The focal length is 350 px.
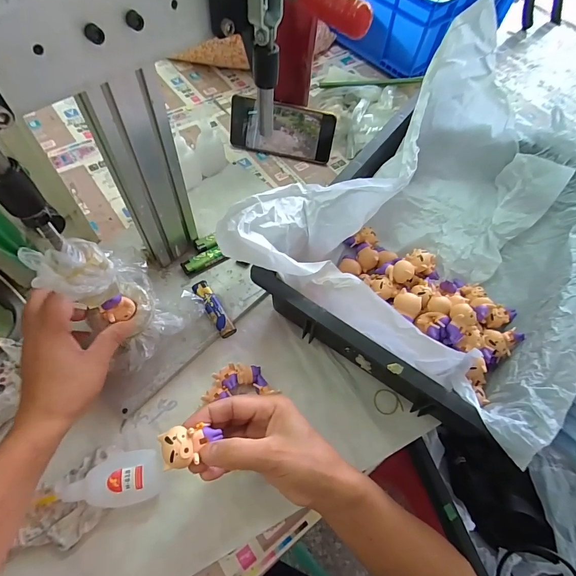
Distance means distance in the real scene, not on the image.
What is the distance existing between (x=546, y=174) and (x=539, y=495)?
0.456 meters

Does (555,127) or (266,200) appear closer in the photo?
(266,200)

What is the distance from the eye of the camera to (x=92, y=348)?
332mm

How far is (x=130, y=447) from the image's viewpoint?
0.358 metres

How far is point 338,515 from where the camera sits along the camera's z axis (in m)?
0.290

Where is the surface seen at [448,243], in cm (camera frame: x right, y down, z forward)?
(22.1, -6.0, 47.5)

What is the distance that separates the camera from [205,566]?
12.49 inches

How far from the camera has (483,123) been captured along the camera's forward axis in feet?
1.668

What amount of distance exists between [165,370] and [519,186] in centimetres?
53.6

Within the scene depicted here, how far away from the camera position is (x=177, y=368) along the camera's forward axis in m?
0.400

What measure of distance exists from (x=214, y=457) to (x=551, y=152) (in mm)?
593

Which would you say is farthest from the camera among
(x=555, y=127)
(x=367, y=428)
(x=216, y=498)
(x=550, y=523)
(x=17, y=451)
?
(x=555, y=127)

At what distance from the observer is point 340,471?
0.278 meters

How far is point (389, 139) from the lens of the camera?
0.488 m

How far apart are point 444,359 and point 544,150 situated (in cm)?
39.0

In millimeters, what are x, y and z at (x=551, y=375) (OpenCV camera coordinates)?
(254, 85, 325)

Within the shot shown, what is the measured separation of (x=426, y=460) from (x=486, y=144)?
48.1 cm

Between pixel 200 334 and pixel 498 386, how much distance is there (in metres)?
0.345

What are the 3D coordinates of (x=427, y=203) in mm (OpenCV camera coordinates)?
(207, -123, 514)

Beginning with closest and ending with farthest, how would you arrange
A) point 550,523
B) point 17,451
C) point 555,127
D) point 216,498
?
point 17,451
point 216,498
point 550,523
point 555,127

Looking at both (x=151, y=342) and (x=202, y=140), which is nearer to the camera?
(x=151, y=342)

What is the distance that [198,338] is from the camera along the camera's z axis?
419 millimetres
